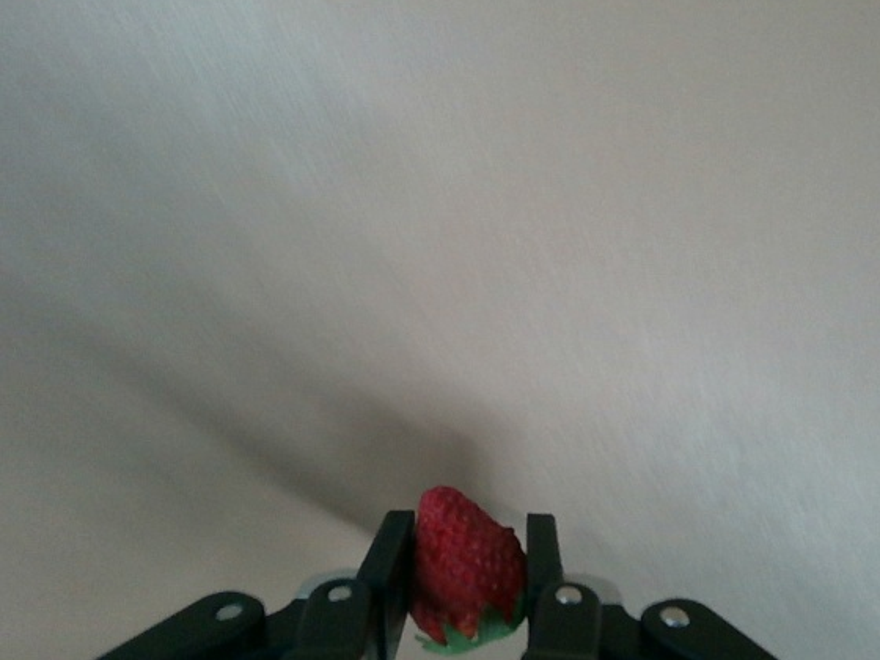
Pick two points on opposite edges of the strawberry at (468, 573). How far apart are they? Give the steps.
Real size: about 3.3 cm
Edge pixels: (463, 649), (474, 504)
Size in the image = sqrt((474 - 463)^2 + (649 - 504)^2) = 145 px
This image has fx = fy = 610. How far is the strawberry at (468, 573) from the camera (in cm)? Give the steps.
Distance = focal length * real size / size in the image = 610 * 3.3 / 145 = 13.9 cm
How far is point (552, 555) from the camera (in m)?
0.14
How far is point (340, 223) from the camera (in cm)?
16.8
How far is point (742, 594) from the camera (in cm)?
18.8
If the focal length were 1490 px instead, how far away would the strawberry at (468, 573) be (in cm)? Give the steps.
Distance = focal length * real size / size in the image = 1490 * 3.3 / 145 = 33.9 cm
